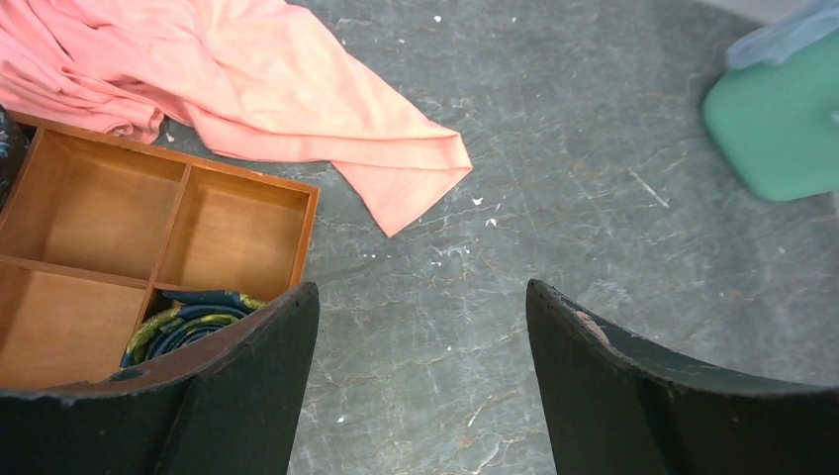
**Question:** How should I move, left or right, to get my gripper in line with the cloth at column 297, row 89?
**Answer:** left

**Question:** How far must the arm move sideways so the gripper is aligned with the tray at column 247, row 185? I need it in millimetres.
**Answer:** left by 128 millimetres

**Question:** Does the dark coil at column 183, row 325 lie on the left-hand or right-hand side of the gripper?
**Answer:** left

